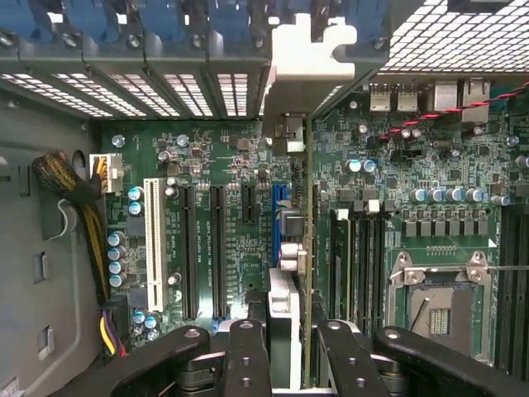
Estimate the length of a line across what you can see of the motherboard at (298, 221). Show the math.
True size ≈ 27.8 cm
Opposite edges: (107, 213), (505, 231)
Size in pixels = √((505 − 107)² + (231 − 213)²) = 398 px
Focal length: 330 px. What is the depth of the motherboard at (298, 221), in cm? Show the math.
Distance = focal length × true size ÷ size in pixels = 330 × 27.8 ÷ 398 = 23.1 cm
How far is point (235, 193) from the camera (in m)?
0.220
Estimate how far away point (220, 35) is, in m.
0.105
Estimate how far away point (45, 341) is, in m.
0.162
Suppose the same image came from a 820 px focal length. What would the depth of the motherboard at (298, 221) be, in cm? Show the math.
Distance = focal length × true size ÷ size in pixels = 820 × 27.8 ÷ 398 = 57.3 cm
